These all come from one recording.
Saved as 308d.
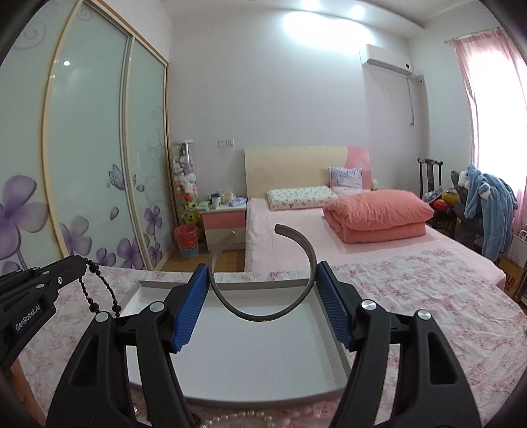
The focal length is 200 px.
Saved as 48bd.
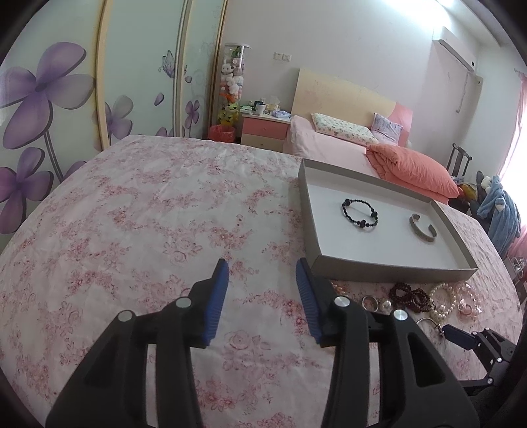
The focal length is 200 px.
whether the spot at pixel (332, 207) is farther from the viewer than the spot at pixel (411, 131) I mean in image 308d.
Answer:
No.
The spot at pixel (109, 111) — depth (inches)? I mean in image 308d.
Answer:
Around 39.5 inches.
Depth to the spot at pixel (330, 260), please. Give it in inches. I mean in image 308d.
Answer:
Around 39.1 inches.
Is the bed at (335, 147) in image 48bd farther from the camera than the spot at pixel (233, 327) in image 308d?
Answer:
Yes.
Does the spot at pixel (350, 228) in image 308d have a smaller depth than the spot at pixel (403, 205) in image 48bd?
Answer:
No.
